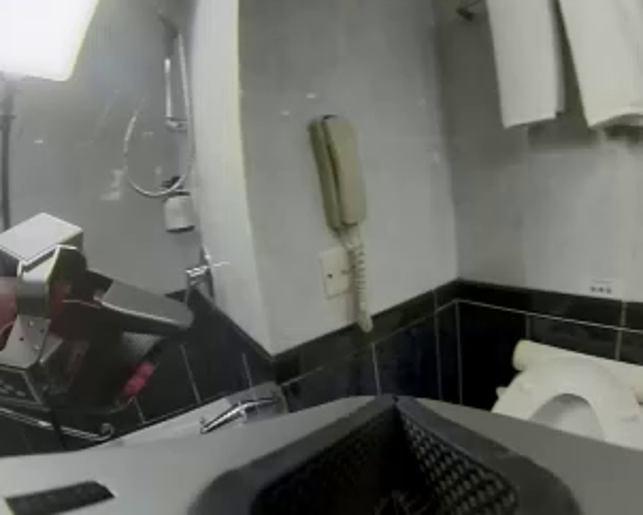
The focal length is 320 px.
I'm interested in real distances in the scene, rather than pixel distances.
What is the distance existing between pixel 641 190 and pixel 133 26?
1449 millimetres

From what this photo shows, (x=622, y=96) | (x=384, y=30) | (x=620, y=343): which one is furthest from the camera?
(x=384, y=30)

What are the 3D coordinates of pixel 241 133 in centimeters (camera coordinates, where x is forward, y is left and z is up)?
(53.7, 14.3, 21.1)

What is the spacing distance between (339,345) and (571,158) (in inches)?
26.02

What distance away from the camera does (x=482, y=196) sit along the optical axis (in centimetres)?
76.6

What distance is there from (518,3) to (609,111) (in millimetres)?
329

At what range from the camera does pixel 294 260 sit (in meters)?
0.61

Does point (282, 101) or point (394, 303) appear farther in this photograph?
point (394, 303)

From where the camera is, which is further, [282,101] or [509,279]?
[509,279]

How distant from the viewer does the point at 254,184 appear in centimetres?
56.0

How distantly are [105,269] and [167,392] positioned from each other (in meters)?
0.59

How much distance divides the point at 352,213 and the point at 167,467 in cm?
55.8

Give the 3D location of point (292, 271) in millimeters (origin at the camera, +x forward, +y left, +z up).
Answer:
(615, 54, -26)

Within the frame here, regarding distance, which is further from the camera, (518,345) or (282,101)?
(518,345)

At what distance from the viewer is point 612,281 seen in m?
0.52

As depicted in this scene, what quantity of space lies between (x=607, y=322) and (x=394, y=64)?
0.81m

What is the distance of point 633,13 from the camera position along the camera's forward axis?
30.0 cm

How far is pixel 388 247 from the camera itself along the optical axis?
0.74 m

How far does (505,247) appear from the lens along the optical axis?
737 millimetres

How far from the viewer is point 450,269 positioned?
87.9 centimetres

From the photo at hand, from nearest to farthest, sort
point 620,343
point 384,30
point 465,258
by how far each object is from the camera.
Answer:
point 620,343
point 384,30
point 465,258

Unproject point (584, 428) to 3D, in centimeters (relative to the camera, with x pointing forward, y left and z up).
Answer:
(44.7, -47.5, -34.4)

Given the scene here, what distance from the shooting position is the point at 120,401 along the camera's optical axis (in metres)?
0.25
